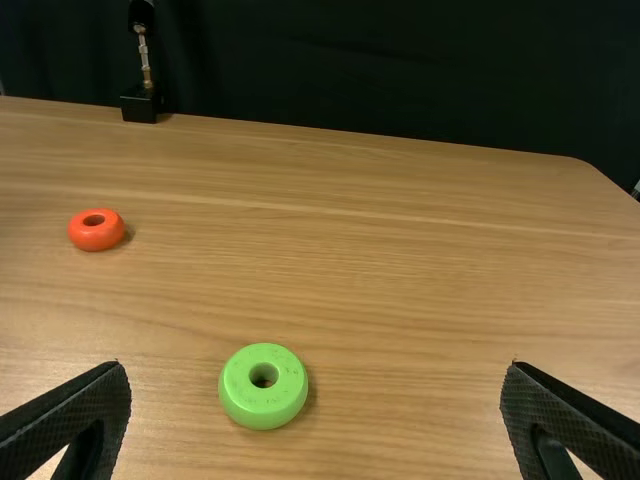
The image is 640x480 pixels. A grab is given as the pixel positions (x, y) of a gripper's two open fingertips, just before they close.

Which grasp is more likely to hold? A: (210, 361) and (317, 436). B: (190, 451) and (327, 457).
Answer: A

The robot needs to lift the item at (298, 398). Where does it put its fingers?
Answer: [[201, 391], [323, 394]]

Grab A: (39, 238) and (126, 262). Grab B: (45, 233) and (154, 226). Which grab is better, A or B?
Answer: B

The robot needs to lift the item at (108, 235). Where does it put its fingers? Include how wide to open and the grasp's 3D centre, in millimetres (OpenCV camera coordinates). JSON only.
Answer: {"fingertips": [[55, 245], [138, 227]], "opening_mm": 66, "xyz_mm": [-187, -5, 336]}

